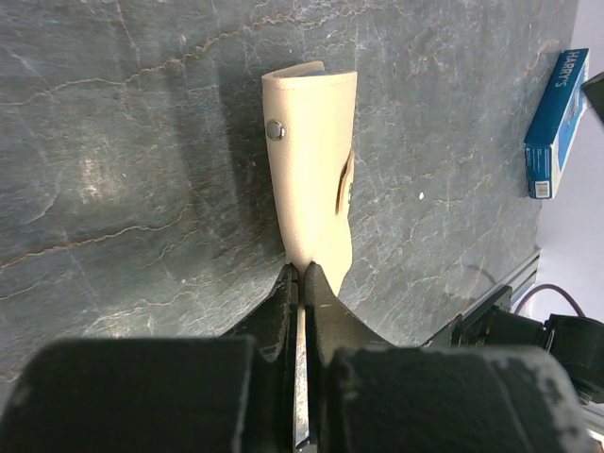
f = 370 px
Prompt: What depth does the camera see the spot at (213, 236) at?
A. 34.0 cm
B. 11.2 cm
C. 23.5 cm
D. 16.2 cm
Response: D. 16.2 cm

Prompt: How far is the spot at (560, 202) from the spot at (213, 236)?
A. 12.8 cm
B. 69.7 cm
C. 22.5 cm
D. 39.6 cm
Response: B. 69.7 cm

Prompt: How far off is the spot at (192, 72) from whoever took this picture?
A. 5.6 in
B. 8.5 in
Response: A. 5.6 in

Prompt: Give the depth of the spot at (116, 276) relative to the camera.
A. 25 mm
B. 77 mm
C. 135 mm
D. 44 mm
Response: C. 135 mm

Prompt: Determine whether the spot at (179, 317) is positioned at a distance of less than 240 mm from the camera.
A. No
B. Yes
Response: B. Yes

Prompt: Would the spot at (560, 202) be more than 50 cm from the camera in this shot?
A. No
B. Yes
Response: B. Yes

